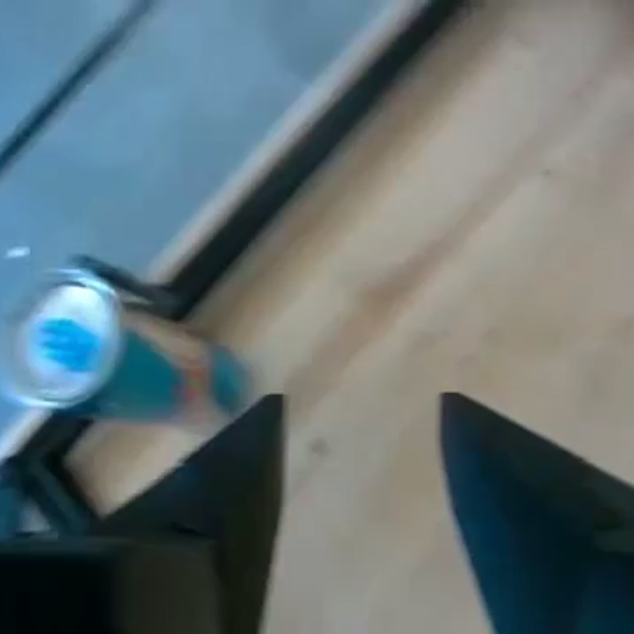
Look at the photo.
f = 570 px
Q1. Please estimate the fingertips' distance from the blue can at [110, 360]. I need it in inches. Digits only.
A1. 4.9

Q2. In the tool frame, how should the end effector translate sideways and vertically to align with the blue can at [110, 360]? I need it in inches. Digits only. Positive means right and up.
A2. -3.3, -1.0

